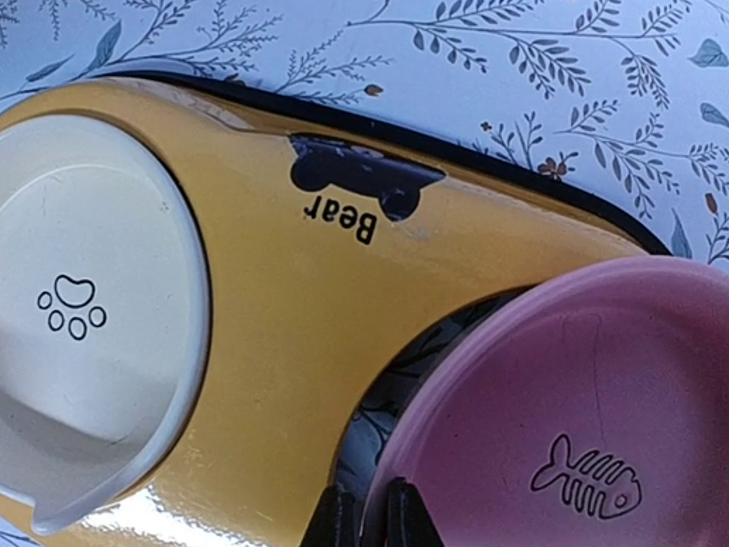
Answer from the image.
estimated depth of point (506, 443) (centimetres): 11.9
feeder tray pixel: (292, 306)
the pink bowl @ (588, 446) z-depth (centimetres): 12.3
camera range to point (515, 220) (centimetres): 13.3
